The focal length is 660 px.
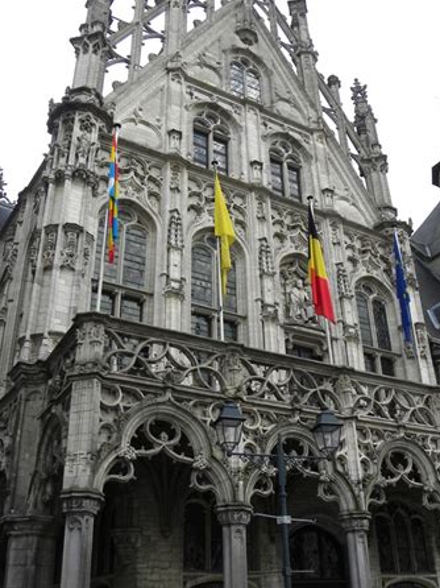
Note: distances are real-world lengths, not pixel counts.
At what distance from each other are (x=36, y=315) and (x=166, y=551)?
20.2 feet

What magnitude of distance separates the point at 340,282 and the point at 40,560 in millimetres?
11976

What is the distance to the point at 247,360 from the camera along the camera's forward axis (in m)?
14.4

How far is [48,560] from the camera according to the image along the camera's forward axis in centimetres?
1350

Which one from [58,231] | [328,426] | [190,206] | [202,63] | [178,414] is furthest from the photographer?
[202,63]

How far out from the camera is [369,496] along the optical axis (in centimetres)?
1499

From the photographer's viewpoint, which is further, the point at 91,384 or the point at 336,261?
the point at 336,261

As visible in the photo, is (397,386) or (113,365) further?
(397,386)

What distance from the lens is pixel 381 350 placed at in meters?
21.4

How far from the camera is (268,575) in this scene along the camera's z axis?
16.4 meters

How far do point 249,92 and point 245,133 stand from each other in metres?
2.60

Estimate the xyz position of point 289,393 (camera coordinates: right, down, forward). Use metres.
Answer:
(1.54, 2.20, 14.71)

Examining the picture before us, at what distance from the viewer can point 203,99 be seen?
22.1 m

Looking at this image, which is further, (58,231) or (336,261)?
(336,261)

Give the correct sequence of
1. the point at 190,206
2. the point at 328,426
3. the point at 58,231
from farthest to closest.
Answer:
the point at 190,206 → the point at 58,231 → the point at 328,426

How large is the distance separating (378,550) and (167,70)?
16.2 metres

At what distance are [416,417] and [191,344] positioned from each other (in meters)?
6.75

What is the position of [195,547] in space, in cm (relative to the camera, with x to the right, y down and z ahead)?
(-58, 608, 1609)

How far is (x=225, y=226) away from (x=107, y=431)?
665 cm

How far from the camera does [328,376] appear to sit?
51.7 ft

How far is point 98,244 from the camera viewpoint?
17.5 m

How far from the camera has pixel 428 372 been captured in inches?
836

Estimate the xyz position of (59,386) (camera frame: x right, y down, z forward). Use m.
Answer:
(-3.21, 1.86, 13.34)
